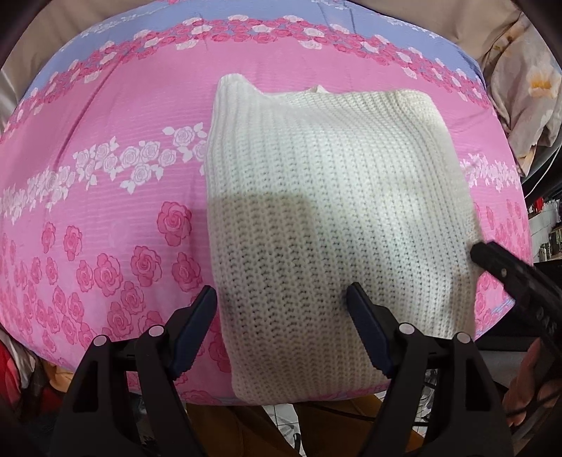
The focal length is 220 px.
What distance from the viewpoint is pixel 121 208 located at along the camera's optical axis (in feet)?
0.529

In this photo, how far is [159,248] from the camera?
161mm

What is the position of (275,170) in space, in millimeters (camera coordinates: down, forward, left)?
(-35, 125, 2)

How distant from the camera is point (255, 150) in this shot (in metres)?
0.129

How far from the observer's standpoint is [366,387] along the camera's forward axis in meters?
0.112

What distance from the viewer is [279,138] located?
13.2 centimetres

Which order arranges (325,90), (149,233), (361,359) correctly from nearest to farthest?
1. (361,359)
2. (149,233)
3. (325,90)

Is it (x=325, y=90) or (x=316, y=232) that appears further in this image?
(x=325, y=90)

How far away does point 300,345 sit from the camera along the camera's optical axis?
4.34 inches

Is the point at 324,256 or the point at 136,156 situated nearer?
the point at 324,256

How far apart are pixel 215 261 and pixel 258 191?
0.158 feet

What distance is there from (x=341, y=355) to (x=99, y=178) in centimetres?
26.6

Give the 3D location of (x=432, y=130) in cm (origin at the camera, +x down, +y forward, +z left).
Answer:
(-8.5, 13.6, -13.2)

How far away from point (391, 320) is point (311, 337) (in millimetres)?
50

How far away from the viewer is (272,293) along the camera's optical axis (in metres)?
0.114

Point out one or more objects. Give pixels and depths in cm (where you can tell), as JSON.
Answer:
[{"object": "floral cloth", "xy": [519, 91]}, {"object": "pink rose-patterned bedsheet", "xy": [105, 197], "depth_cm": 16.0}, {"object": "cream knitted sweater", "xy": [326, 225], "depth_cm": 12.0}]

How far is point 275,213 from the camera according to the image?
12.0cm

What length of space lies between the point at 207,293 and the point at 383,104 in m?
0.200
